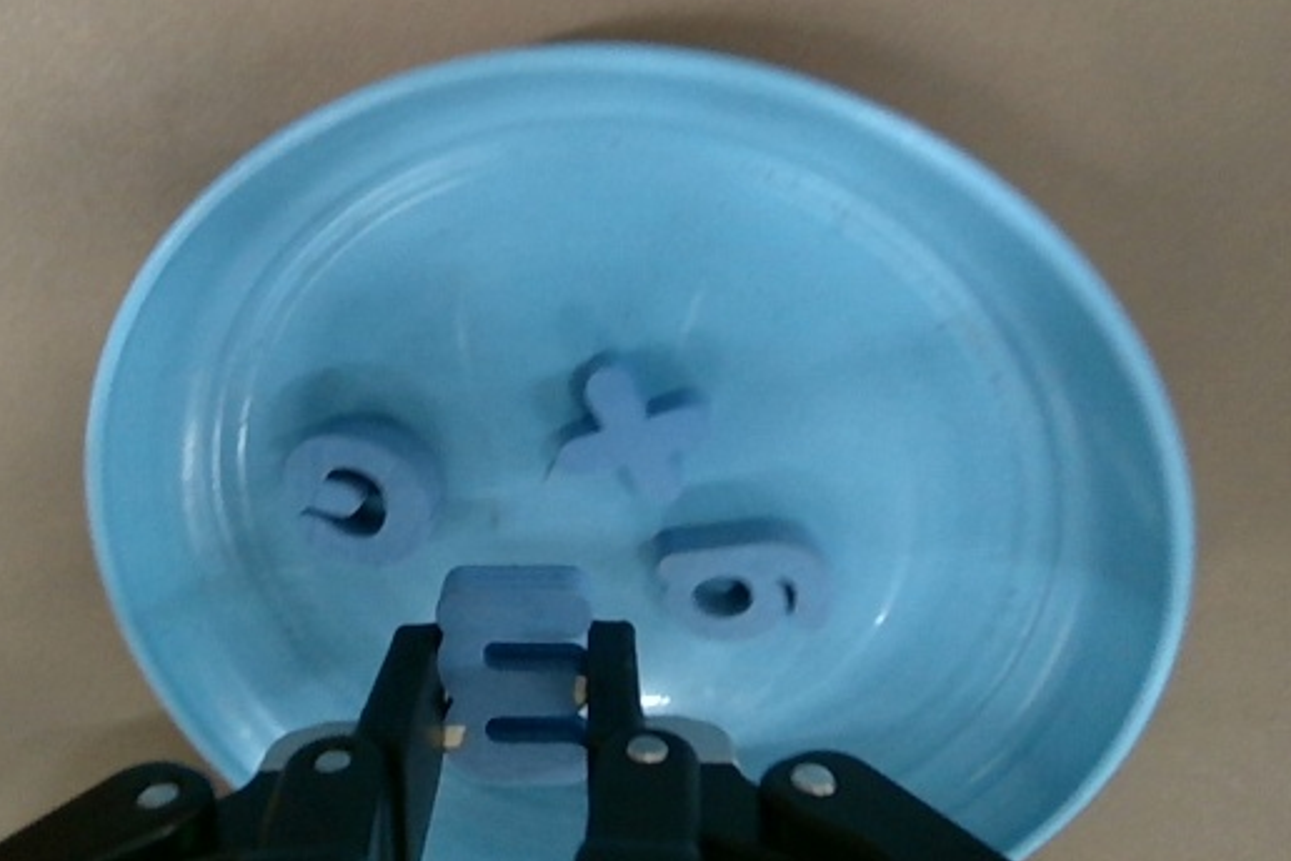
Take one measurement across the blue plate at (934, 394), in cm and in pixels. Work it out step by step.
True size: about 18.0 cm
Opposite edges: (98, 380), (1187, 484)
Size in pixels = sqrt((1187 - 98)^2 + (484 - 380)^2) = 1094 px
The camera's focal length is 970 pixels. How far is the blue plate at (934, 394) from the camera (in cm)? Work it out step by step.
Distance from the camera = focal length * true size / size in pixels = 970 * 18.0 / 1094 = 16.0 cm
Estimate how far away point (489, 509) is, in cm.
19.8
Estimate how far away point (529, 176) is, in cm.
16.5
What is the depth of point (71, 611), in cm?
23.1
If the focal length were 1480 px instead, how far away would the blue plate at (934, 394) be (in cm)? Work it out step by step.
Distance from the camera = focal length * true size / size in pixels = 1480 * 18.0 / 1094 = 24.4 cm
